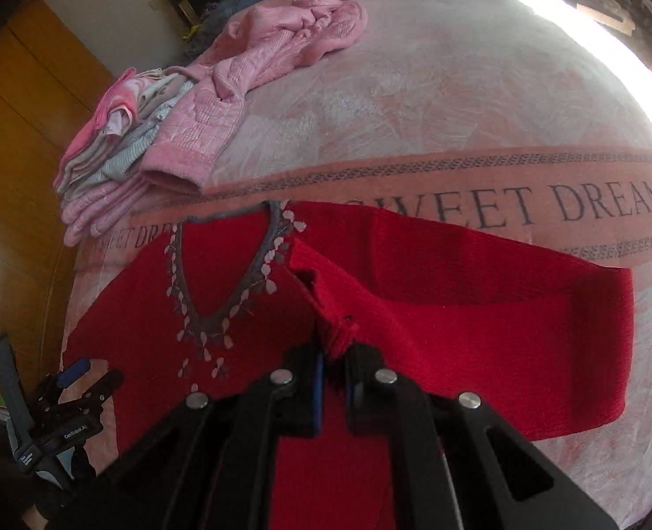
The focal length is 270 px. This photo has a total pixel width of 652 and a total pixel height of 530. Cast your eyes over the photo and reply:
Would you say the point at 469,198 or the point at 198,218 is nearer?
the point at 469,198

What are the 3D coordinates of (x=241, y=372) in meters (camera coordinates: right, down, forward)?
(-0.077, 0.099, 0.224)

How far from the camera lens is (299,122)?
336 millimetres

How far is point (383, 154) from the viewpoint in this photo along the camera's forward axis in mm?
265

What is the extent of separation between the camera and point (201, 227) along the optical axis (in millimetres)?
320

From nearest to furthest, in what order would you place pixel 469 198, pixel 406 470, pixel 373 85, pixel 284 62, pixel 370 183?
pixel 406 470
pixel 469 198
pixel 370 183
pixel 373 85
pixel 284 62

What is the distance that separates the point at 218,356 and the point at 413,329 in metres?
0.183

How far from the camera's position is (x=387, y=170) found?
10.07 inches

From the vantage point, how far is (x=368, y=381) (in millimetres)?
78

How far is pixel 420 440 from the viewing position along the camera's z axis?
5.1cm

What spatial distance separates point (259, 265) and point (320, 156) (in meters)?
0.144

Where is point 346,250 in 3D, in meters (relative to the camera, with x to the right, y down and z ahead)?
(0.018, -0.012, 0.231)

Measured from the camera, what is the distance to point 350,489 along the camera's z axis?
0.157 meters

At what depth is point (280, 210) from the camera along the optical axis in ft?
0.885

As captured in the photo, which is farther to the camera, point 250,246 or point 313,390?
point 250,246

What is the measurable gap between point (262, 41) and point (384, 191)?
49.6 centimetres

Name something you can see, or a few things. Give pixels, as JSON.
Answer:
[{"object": "sleeve cuff", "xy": [342, 331]}]

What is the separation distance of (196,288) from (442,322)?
0.843 feet
